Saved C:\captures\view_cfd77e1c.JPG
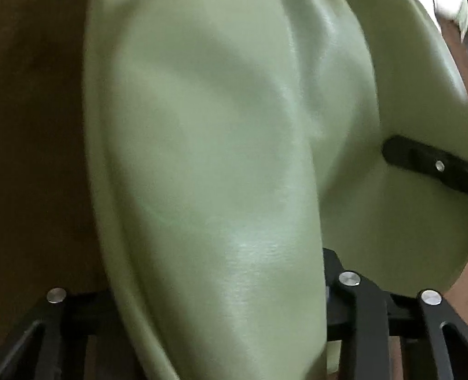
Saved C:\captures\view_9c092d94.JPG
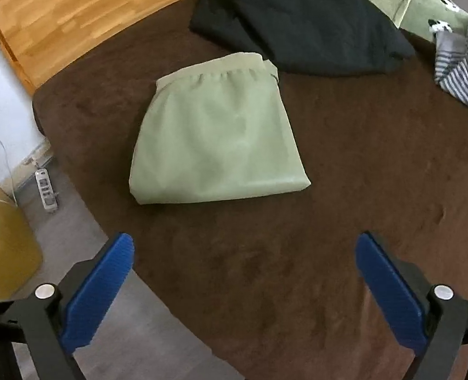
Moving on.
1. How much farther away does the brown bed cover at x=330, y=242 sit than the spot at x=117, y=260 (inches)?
about 13.9in
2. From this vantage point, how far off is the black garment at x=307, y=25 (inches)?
about 23.8in
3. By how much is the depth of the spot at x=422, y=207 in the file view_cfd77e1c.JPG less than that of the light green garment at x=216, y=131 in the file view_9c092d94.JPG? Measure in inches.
13.5in
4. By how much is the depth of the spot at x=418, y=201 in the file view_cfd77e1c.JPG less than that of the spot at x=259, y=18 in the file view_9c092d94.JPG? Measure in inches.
18.8in
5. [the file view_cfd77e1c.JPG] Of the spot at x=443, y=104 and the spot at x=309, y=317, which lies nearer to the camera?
the spot at x=309, y=317
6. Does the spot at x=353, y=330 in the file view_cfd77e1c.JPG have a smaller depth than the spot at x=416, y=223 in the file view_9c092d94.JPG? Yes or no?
yes
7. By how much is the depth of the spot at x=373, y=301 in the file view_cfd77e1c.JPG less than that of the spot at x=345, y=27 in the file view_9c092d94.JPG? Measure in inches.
21.0in
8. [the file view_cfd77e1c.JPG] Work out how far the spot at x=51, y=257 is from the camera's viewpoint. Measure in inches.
about 4.7in
